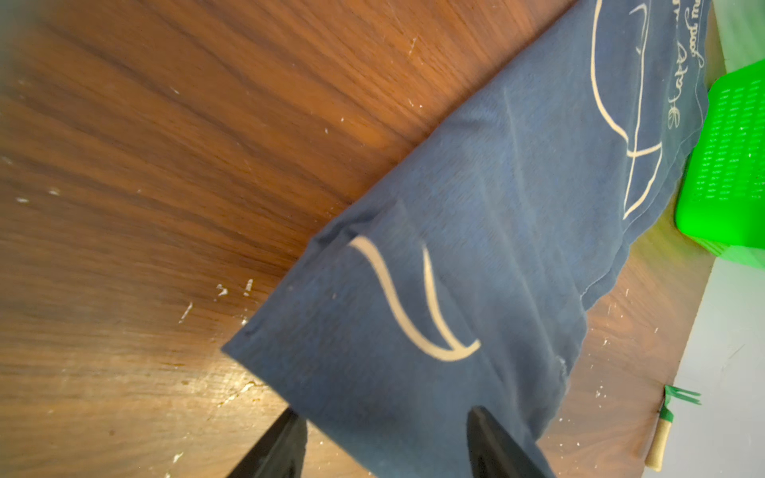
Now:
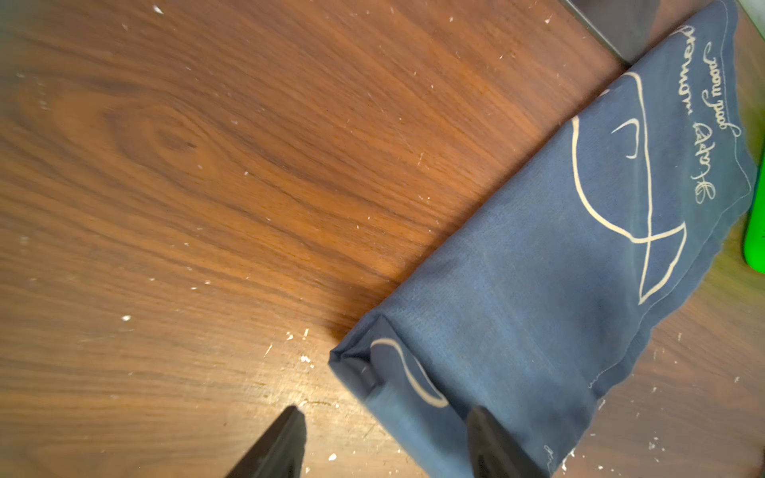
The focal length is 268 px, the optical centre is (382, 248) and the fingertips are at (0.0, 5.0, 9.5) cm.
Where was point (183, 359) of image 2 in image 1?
[12, 332]
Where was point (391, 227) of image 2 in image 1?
[371, 139]
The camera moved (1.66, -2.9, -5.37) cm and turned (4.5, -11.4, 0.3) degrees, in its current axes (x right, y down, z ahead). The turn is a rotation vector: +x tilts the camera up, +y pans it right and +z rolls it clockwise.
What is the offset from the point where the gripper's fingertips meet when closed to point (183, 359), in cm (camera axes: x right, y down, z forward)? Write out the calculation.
Same point in image 1: (12, 332)
Lens distortion: small
With the camera's turn undone = (12, 332) rotated by (-4.5, 11.4, -0.3) degrees = (129, 337)
Parallax in x = 129 - 183 = -54 px
Pixels from centre = 129 - 382 = -253 px
Depth = (focal length × move right - pixels from centre × move ahead) / parallax = (268 × 1.66 - (-253) × (-5.37)) / (-54) = (444.88 - 1358.61) / (-54) = -913.73 / (-54) = 16.9 cm
Right of the camera ≈ -12.6 cm
Down from the camera ≈ 6.6 cm
From the fingertips = (right, down, depth) - fingertips = (-12.6, 6.6, 16.9) - (0.0, 5.0, 9.5) = (-12.6, 1.6, 7.4) cm
Would closing now pinch that exact spot? no
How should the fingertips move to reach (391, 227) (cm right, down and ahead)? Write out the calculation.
Same point in image 1: (371, 139)
Lens distortion: small
With the camera's turn undone = (371, 139) rotated by (-4.5, 11.4, -0.3) degrees = (424, 162)
Parallax in y = 162 - 227 = -65 px
Pixels from centre = 162 - 248 = -86 px
Depth = (focal length × move down - pixels from centre × move ahead) / parallax = (268 × (-2.9) - (-86) × (-5.37)) / (-65) = (-777.2 - 461.82) / (-65) = -1239.02 / (-65) = 19.1 cm
Right of the camera = (x - centre x) × depth / focal length = (391 - 382) × 19.1 / 268 = 0.6 cm
Down from the camera = (y - centre y) × depth / focal length = (227 - 248) × 19.1 / 268 = -1.5 cm
From the fingertips = (right, down, depth) - fingertips = (0.6, -1.5, 19.1) - (0.0, 5.0, 9.5) = (0.6, -6.5, 9.6) cm
Would closing now pinch that exact spot? no
